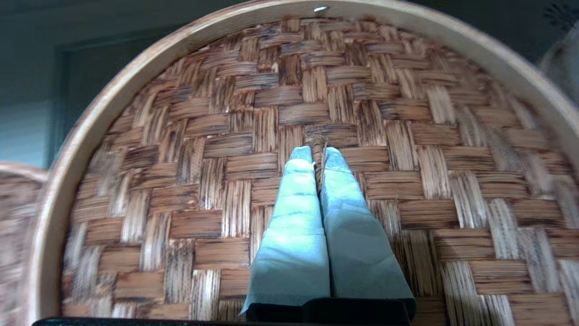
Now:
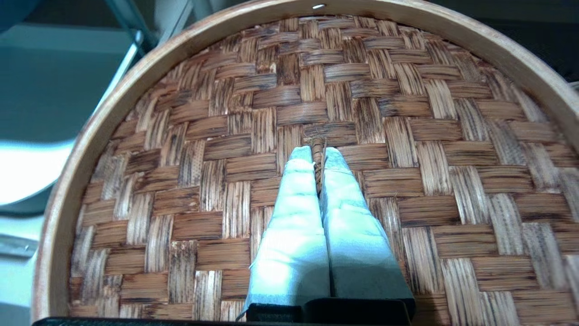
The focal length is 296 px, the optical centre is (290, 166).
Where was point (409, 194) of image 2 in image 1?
moved
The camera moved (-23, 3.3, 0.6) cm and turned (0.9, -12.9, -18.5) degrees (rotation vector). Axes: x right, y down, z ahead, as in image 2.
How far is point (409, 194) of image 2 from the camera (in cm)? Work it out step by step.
Same point in image 1: it moved, so can't triangulate
Depth by eye: about 14.0 cm
